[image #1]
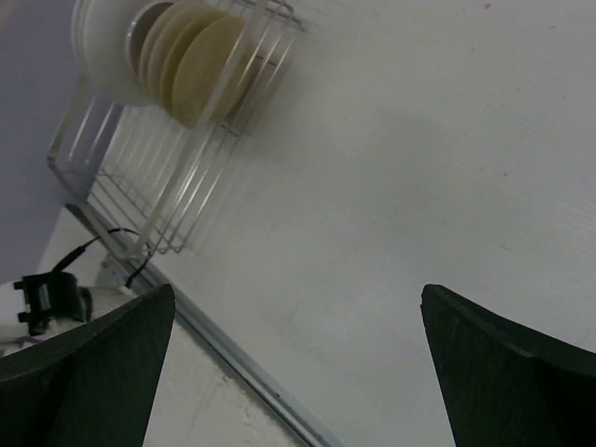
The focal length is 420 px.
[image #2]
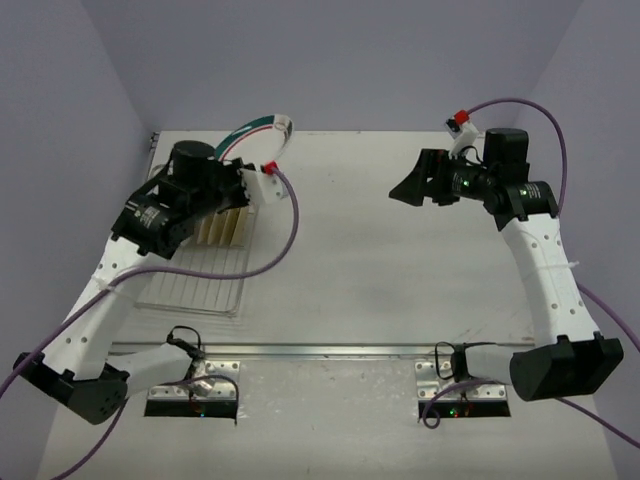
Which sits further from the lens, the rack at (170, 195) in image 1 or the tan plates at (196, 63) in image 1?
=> the rack
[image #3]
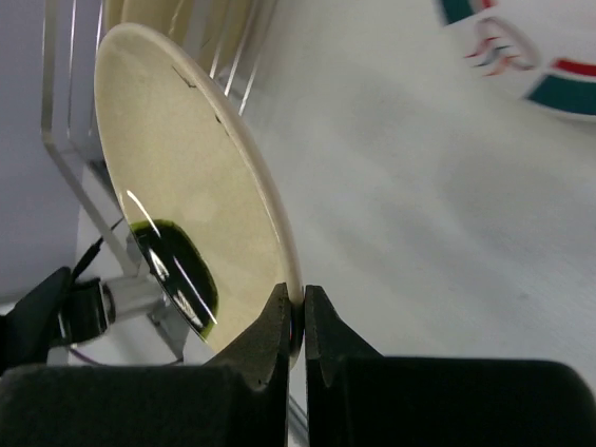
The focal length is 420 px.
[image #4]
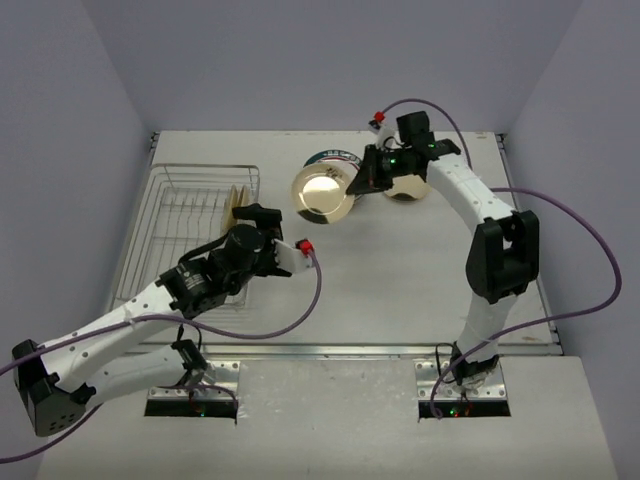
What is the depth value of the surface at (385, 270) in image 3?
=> about 35.0 cm
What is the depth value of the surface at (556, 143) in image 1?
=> about 37.6 cm
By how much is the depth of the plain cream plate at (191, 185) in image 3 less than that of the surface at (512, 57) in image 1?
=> 21.3 cm
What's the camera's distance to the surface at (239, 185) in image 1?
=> about 59.0 cm
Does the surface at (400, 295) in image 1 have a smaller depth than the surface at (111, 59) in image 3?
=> no
